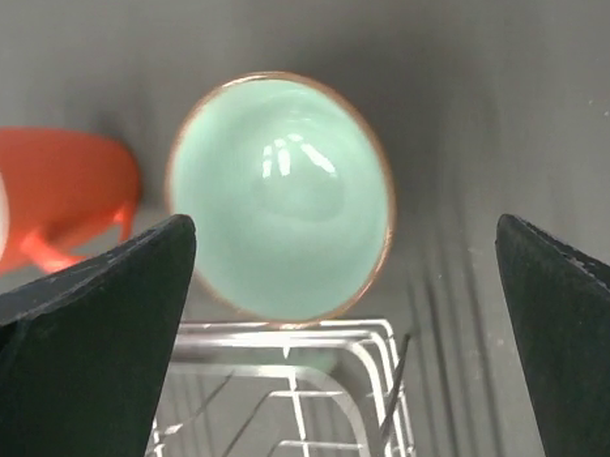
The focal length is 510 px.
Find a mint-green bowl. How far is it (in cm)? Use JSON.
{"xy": [277, 171], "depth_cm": 28.3}
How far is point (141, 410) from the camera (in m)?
0.11
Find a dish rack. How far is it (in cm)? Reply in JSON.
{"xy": [255, 393], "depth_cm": 32.6}
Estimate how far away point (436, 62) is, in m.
0.27
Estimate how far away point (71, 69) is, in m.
0.36
